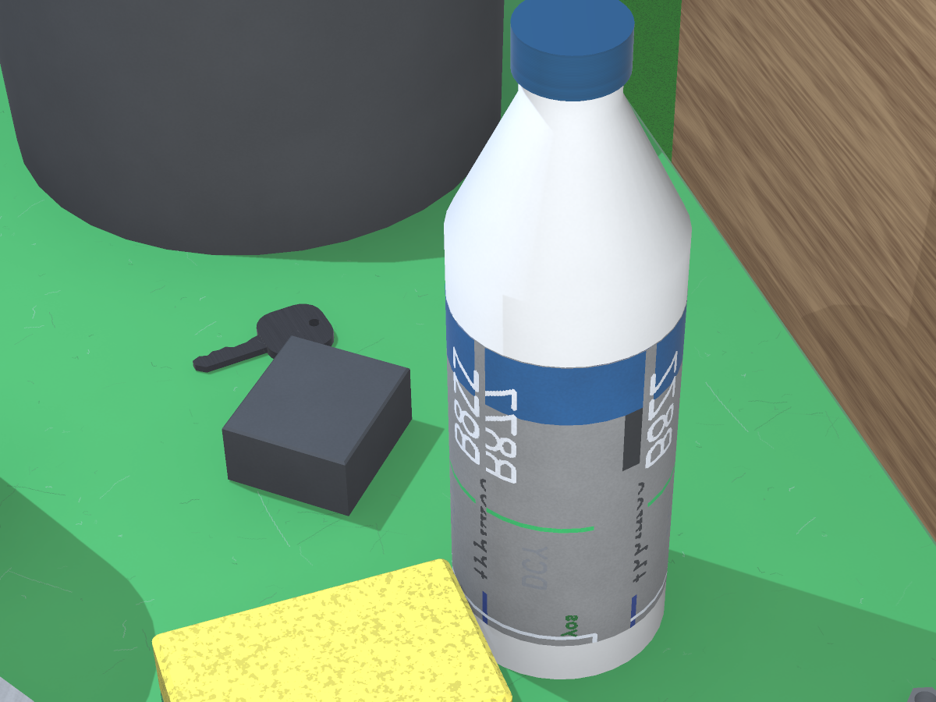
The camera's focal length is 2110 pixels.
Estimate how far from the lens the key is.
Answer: 735 millimetres
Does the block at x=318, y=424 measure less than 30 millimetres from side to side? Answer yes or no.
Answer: No
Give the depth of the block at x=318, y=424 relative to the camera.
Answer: 671 millimetres
